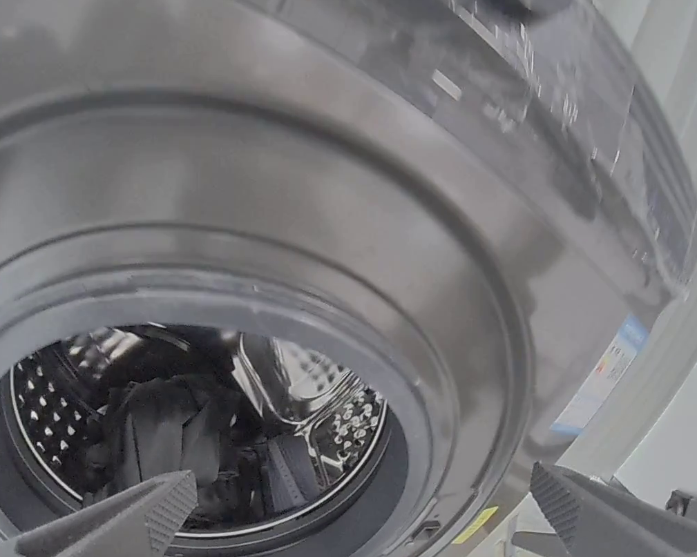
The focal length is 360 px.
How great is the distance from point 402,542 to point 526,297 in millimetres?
240

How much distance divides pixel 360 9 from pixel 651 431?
2598 mm

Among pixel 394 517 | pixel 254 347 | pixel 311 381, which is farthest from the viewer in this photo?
pixel 311 381

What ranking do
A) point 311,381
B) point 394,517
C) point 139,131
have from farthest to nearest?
point 311,381 > point 394,517 > point 139,131

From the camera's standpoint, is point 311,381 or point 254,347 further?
point 311,381

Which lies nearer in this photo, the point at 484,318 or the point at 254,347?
the point at 484,318

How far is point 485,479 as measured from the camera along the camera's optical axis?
25.5 centimetres

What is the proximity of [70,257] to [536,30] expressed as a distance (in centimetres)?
21.3

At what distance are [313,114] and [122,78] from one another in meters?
0.068

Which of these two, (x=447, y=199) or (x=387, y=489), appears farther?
(x=387, y=489)

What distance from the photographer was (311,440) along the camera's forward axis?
54.9 cm

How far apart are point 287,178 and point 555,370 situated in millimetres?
213

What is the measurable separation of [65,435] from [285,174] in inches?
19.68

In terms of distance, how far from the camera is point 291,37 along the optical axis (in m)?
0.109

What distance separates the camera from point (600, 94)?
0.149m

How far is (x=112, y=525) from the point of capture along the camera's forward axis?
5.8 cm

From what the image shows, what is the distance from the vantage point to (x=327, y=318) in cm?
15.9

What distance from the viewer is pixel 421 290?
169 mm

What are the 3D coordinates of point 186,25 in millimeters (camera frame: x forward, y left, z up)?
(99, 54, 84)

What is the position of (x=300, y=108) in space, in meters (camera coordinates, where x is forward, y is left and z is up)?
(0.121, 0.017, 0.061)

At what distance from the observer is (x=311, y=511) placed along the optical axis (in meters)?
0.317

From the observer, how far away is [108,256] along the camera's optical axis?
0.125 meters

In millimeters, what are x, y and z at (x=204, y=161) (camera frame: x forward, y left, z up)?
(122, 52, 43)
